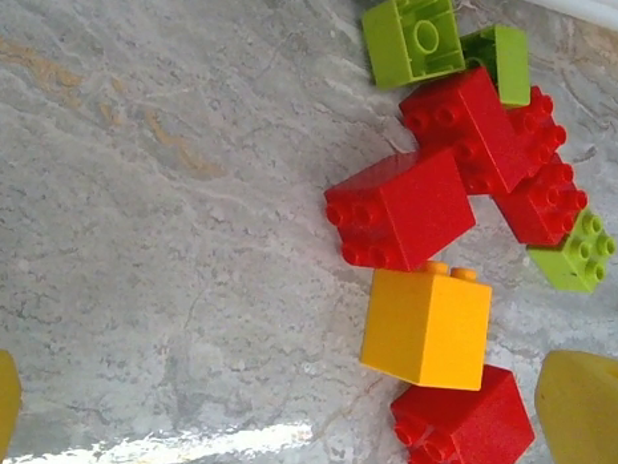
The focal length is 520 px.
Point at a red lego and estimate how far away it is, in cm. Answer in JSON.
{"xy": [465, 439], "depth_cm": 18.5}
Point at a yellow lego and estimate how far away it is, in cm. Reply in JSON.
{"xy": [427, 315], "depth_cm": 18.0}
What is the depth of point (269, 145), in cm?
18.8
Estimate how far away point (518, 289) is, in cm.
25.3
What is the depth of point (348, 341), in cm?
20.0
